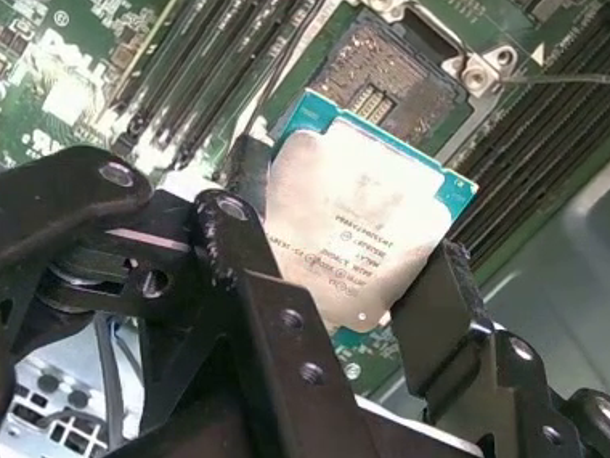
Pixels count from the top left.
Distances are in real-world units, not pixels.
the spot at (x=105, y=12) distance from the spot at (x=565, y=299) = 0.20 m
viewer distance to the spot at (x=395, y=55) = 0.24 m
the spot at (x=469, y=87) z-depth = 0.24 m
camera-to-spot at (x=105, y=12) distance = 0.24 m
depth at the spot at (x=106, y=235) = 0.10 m
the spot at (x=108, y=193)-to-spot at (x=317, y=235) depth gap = 0.05 m
